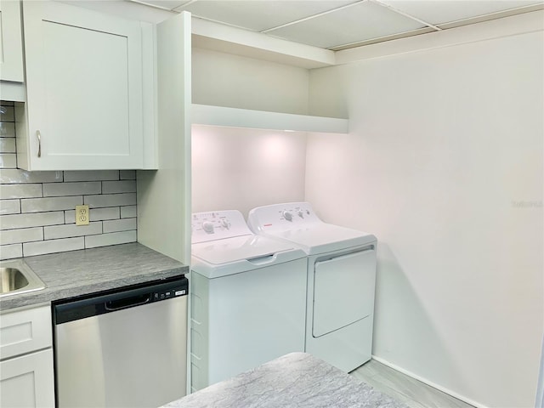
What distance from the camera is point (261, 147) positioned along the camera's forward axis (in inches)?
124

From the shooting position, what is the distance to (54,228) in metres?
2.22

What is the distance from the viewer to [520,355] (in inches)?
93.4

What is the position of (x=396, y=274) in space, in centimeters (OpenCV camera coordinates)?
(87, 49, 294)

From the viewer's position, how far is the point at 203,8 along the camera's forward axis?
86.7 inches

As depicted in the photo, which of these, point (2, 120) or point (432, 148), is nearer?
point (2, 120)

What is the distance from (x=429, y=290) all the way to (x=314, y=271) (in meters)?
0.81

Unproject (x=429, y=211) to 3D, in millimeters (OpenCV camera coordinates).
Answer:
(1010, 46, 2701)

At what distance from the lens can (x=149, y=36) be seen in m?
2.14

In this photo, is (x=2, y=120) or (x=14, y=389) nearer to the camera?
(x=14, y=389)

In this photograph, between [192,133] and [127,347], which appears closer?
[127,347]

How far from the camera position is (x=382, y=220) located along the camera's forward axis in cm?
298

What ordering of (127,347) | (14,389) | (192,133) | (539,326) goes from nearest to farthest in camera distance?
(14,389) → (127,347) → (539,326) → (192,133)

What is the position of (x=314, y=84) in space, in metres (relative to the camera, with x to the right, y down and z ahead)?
(0.34, -0.96, 3.38)

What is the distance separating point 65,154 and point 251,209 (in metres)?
1.48

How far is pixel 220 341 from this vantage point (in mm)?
2152

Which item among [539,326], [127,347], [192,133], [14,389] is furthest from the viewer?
[192,133]

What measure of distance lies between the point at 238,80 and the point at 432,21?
4.22 feet

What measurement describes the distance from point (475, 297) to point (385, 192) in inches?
34.5

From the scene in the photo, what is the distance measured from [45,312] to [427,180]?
223 centimetres

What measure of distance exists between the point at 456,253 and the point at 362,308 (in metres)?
0.73

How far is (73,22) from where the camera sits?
1.88 m

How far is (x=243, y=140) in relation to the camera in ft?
9.92
